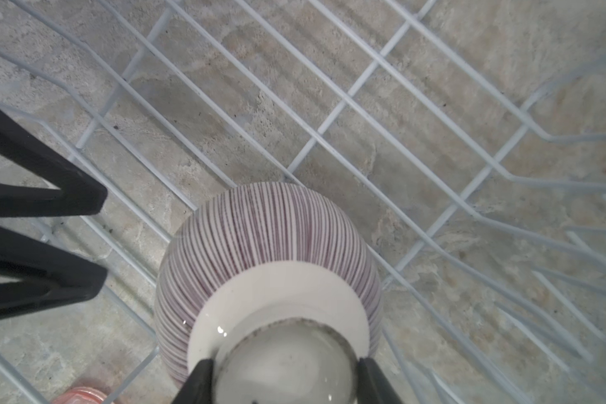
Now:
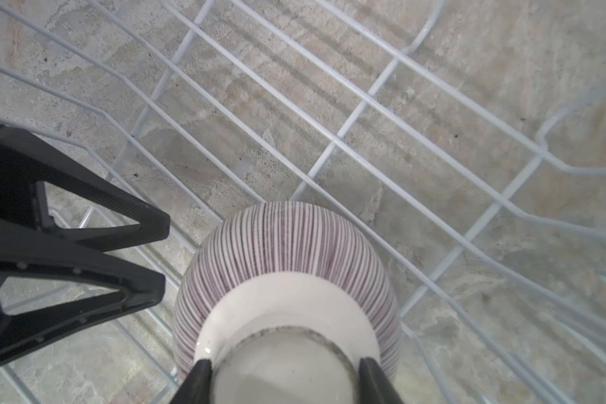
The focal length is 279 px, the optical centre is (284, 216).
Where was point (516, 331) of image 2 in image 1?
[486, 283]
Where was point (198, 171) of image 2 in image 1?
[189, 126]
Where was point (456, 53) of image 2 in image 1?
[449, 26]
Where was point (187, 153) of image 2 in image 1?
[176, 107]
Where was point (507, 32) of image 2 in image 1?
[493, 11]
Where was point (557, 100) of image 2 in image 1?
[530, 78]
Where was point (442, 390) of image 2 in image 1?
[421, 339]
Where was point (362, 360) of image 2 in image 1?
on the gripper
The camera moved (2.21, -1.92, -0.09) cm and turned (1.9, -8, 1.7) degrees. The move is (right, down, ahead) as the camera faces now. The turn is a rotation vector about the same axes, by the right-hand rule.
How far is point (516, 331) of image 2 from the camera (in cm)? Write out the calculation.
Same point in image 1: (486, 283)
Lens distortion: small, but non-square pixels can throw off triangulation
Estimated depth ≈ 15.7 cm
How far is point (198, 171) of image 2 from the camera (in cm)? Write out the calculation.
Same point in image 1: (189, 126)
Lens distortion: small
Corrected for the turn = (189, 126) rotated by (-1.9, 8, -1.7) degrees = (229, 141)
Shift in x = 229 - 198 = 31 px
Pixels from centre = 229 - 284 = -55 px
Depth = (focal length · move right - pixels from centre · move ahead) / shift = (279 · 2.21 - (-55) · (-0.09)) / 31 = (616.59 - 4.95) / 31 = 611.64 / 31 = 19.7 cm
